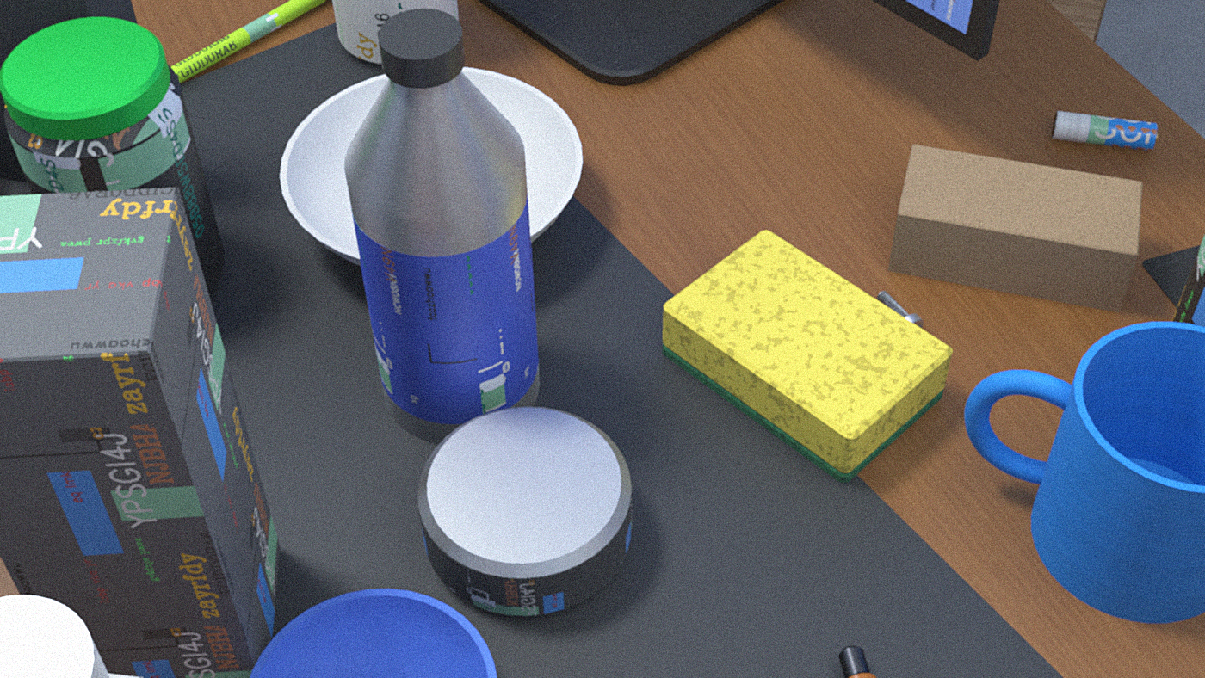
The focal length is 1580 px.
Query: Camera distance of point x=905, y=231? Roughly is fine. Reply in plain English.
Result: Seen from the camera, point x=905, y=231 lies at a depth of 730 millimeters.
Query: Please compare the box at x=1017, y=228 and the bottle at x=442, y=235 and say which is nearer to the camera. Reply in plain English.
Result: In the comparison between the box at x=1017, y=228 and the bottle at x=442, y=235, the closer to the camera is the bottle.
Query: Looking at this photo, what's the depth of the battery at x=1104, y=131? Roughly is fine. Reply in plain English.
Result: The range from the camera to the battery at x=1104, y=131 is 801 millimeters.
Query: Checking: how far is the sponge at x=806, y=354 from my camera right now? Roughly is fine. Reply in plain English.
Result: From the viewpoint of this photo, the sponge at x=806, y=354 is 672 millimeters away.
